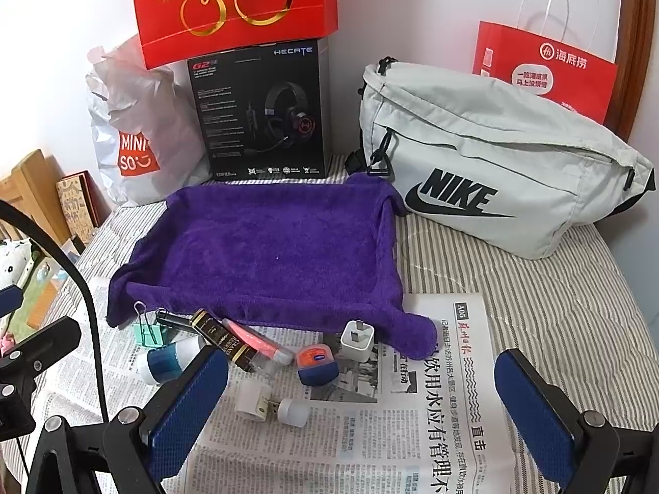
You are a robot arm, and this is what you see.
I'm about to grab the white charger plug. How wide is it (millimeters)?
That'd be about 30 mm.
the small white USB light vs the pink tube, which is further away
The pink tube is further.
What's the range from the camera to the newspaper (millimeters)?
Roughly 197 mm from the viewpoint.
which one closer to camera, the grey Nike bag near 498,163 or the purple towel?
Pretty sure it's the grey Nike bag.
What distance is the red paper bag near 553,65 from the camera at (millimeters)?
Looks like 331 mm.
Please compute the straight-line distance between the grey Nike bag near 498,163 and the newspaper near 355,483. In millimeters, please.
It's about 353 mm.
